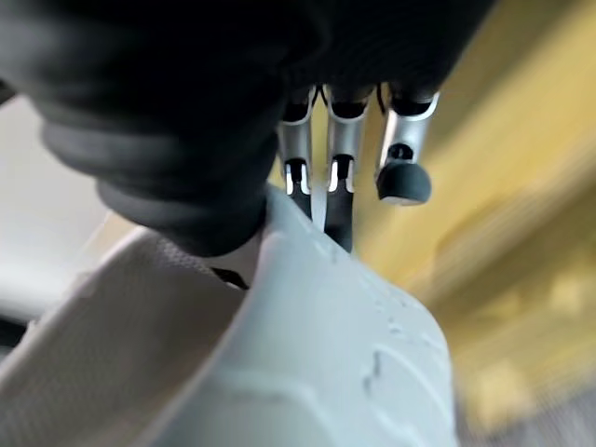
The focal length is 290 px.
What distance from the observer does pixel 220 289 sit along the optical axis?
100 millimetres

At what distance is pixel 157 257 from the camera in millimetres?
97

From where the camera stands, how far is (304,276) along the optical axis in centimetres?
7.2

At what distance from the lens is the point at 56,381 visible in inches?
3.49

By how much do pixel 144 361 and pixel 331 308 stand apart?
6.7 cm

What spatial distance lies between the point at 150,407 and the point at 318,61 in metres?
0.110

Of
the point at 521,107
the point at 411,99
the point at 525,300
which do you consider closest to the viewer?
the point at 411,99

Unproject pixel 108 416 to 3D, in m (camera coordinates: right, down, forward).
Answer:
(-0.056, 0.058, 0.093)

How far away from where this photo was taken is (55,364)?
0.293 ft

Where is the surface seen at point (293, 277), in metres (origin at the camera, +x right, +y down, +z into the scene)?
(0.002, 0.010, 0.069)

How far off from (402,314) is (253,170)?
0.066 m

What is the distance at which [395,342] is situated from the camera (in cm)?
7.9

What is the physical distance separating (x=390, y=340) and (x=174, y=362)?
69 millimetres

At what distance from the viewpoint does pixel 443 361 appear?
0.094 meters

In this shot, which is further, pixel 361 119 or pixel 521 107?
pixel 521 107

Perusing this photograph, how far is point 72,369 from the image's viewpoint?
91 mm

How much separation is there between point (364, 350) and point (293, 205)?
4.2 centimetres

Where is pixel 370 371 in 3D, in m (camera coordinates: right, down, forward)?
(0.020, 0.031, 0.067)

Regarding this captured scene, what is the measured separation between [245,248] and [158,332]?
0.152 feet

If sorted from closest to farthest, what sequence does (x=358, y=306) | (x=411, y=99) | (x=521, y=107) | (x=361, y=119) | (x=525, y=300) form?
(x=358, y=306)
(x=411, y=99)
(x=361, y=119)
(x=521, y=107)
(x=525, y=300)

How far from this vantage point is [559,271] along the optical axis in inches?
9.29

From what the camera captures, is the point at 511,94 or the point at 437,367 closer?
the point at 437,367

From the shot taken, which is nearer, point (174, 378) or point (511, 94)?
point (174, 378)
